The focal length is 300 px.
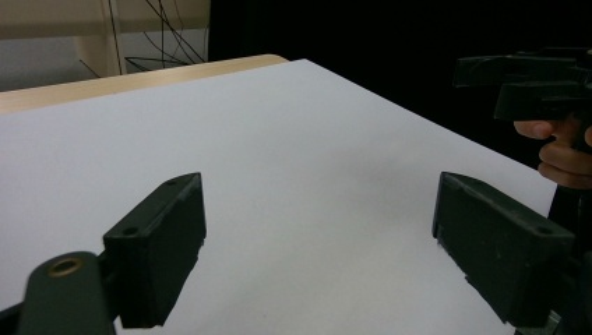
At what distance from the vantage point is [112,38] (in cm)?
152.3

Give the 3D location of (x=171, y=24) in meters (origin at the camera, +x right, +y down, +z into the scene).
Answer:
(-0.684, -0.785, 1.649)

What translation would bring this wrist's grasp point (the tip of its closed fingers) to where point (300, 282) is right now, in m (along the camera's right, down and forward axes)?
(-0.006, 0.085, 0.131)

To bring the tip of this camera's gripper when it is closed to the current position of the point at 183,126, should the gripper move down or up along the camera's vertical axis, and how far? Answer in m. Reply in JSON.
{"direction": "up", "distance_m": 0.060}

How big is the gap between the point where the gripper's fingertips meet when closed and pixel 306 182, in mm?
232

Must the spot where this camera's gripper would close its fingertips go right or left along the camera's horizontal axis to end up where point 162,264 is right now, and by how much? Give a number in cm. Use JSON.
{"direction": "left", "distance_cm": 3.6}

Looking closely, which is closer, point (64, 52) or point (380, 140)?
point (380, 140)

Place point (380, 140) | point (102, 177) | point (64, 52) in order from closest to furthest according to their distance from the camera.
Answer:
1. point (102, 177)
2. point (380, 140)
3. point (64, 52)

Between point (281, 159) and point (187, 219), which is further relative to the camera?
point (281, 159)

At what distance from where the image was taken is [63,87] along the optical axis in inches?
17.31

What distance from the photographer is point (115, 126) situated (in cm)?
35.7

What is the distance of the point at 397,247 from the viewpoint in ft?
0.964

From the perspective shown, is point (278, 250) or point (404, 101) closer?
point (278, 250)

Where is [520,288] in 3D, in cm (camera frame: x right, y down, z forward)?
(5.2, 2.8, 6.9)

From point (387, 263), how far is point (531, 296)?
217mm

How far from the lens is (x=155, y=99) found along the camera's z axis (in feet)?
1.385

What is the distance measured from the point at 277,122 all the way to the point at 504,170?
1.136 ft

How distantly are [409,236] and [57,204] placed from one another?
326 mm

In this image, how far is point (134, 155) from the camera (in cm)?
32.3

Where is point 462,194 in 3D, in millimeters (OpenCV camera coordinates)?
(49, 8, 88)

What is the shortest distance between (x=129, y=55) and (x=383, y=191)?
223.9 centimetres

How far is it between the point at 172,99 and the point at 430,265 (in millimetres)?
387

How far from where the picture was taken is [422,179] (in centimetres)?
39.6

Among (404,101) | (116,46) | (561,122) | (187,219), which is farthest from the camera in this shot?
(116,46)

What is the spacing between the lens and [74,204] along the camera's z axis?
10.24 inches

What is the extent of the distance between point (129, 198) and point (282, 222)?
0.143 metres

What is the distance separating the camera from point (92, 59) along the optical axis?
5.819 ft
